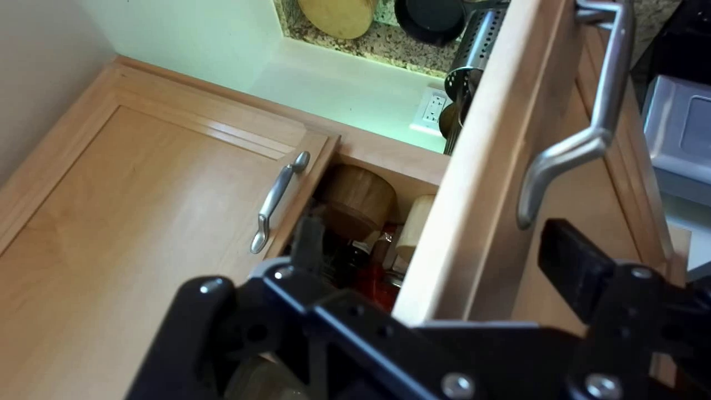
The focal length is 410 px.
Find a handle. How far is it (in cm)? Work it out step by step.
Position in the image: (297, 165)
Edge pixels: (250, 250), (302, 151)
Size in the image = √((302 − 250)² + (250 − 151)²) = 112 px
Physical size ≈ 12.2 cm
Depth = focal length × physical size ÷ size in the image = 410 × 12.2 ÷ 112 = 44.7 cm
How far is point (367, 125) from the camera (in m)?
0.868
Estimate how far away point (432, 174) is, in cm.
46.8
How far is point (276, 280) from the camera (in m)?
0.111
